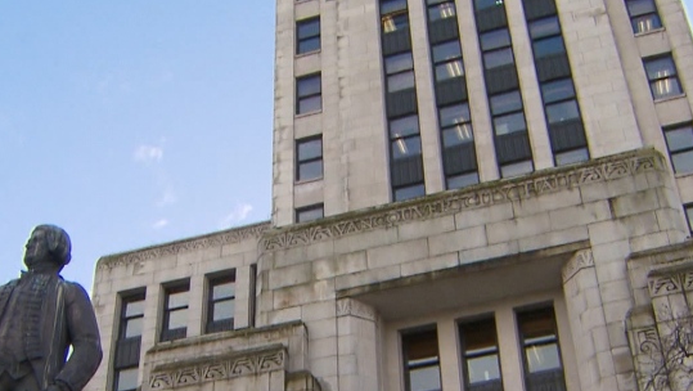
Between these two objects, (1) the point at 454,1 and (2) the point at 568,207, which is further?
(1) the point at 454,1

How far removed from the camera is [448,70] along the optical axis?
4130 centimetres

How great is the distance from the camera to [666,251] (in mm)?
24356

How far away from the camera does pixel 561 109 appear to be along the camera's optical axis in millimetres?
38629

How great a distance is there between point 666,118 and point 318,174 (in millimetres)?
13397

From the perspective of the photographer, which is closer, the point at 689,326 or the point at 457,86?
the point at 689,326

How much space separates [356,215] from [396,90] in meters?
13.1

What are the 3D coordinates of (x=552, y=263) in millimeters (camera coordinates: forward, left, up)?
(26393, -5189, -1695)

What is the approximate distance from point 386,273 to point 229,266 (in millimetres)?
17083

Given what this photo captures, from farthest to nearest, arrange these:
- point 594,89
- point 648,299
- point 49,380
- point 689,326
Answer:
1. point 594,89
2. point 648,299
3. point 689,326
4. point 49,380

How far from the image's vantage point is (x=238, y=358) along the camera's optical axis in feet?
84.2

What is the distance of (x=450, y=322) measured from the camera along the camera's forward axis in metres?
27.7

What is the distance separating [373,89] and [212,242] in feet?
32.6

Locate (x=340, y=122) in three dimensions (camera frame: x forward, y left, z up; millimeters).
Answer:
(40517, 252, 2846)

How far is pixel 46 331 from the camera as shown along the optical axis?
991cm

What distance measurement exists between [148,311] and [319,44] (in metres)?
13.6

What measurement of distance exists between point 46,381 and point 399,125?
31.0 metres

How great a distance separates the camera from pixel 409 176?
126ft

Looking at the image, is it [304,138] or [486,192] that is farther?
[304,138]

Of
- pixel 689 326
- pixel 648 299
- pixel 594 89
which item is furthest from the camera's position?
pixel 594 89

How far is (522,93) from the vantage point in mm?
39328

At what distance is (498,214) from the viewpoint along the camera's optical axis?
2729cm

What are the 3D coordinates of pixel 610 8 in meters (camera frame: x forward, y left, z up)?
(42.89, -10.90, 7.74)
